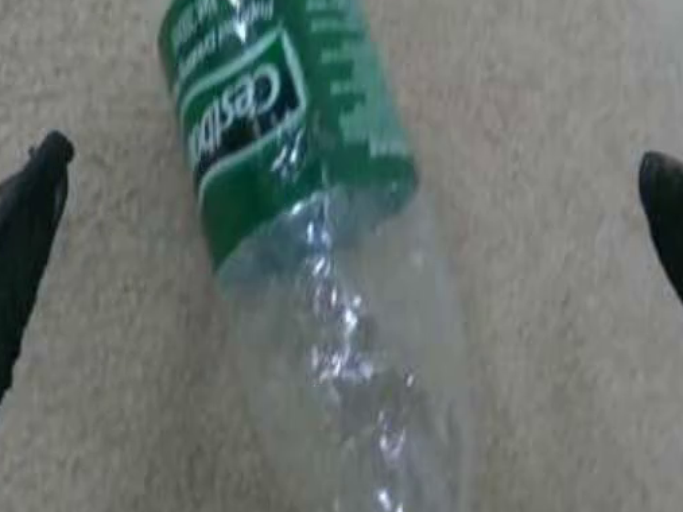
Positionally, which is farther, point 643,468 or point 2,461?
point 643,468

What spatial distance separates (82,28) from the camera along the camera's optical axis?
0.170 metres

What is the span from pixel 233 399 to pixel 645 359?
12.1cm

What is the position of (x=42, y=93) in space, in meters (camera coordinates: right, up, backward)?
(-0.076, 0.031, -0.161)

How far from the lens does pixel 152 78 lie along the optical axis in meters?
0.173

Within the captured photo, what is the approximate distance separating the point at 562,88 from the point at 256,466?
13.6 cm

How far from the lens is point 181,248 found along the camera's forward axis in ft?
0.536

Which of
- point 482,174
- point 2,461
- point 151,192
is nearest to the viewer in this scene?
point 2,461

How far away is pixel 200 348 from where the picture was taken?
158 millimetres

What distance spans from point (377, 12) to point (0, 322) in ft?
0.462

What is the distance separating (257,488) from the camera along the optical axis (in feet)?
0.507

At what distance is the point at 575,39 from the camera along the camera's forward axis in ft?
0.746

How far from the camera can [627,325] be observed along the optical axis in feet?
0.657

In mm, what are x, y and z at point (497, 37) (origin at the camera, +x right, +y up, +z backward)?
(51, 54, -216)

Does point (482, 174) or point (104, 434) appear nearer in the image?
point (104, 434)

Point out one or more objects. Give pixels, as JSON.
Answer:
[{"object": "green label", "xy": [286, 103]}]

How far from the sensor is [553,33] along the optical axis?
225 millimetres

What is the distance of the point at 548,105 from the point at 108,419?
15.1 centimetres
